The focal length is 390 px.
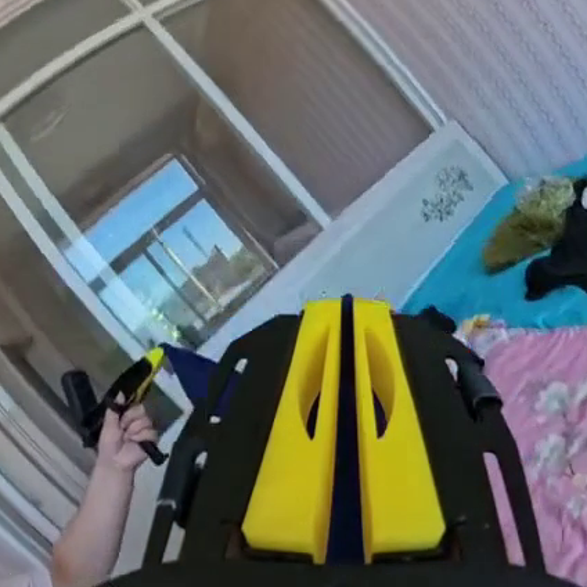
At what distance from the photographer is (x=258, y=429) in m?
0.077

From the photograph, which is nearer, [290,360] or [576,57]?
[290,360]

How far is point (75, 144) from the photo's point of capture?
1.294m

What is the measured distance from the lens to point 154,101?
4.599 ft

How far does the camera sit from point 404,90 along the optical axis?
172.7cm

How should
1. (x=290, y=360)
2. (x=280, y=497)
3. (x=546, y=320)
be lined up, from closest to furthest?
(x=280, y=497)
(x=290, y=360)
(x=546, y=320)

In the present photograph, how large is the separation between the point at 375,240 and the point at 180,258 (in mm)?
763

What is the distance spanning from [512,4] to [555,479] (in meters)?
1.631

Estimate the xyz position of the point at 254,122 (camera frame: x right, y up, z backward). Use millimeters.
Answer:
(-179, 715, -1544)

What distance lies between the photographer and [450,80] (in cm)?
157.6

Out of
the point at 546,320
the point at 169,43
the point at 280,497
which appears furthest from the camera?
the point at 169,43

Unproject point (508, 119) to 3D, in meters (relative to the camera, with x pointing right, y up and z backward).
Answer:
(0.965, 0.811, -1.492)

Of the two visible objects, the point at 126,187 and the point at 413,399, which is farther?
the point at 126,187

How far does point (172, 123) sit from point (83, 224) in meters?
0.518

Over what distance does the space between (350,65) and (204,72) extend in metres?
0.715

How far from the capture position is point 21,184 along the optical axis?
1192 mm

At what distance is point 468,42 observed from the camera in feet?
4.492

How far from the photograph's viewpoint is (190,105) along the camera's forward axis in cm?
145.6

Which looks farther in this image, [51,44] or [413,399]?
[51,44]

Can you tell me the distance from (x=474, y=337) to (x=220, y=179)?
1108 millimetres

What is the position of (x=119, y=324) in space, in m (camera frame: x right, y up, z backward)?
(-0.620, -0.106, -1.312)

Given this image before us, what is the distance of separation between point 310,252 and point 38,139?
3.735 feet

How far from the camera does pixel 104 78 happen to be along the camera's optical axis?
132.1 cm
